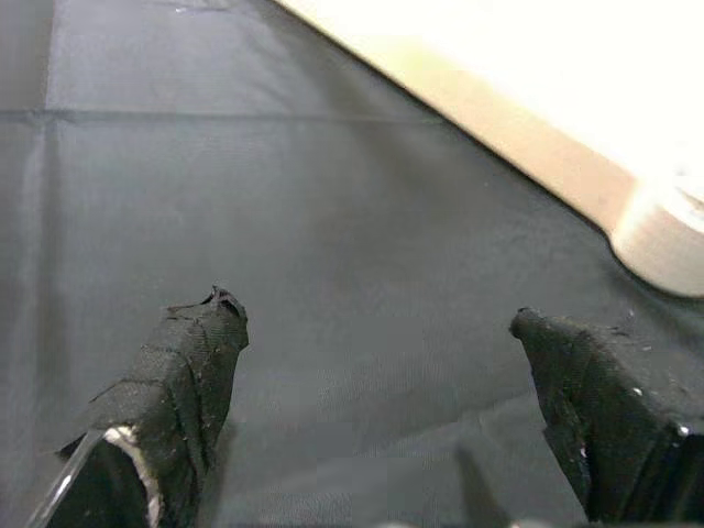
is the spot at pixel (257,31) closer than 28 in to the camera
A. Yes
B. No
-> A.
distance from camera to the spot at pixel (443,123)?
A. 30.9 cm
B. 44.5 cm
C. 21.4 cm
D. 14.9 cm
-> A.
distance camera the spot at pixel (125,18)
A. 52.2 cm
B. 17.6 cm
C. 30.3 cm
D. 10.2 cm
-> C.
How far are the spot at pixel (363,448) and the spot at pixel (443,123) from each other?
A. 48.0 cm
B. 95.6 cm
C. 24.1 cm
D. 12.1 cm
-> C.
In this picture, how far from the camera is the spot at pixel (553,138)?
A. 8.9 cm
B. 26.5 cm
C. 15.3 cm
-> B.
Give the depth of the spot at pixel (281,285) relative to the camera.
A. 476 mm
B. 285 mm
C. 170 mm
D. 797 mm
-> C.
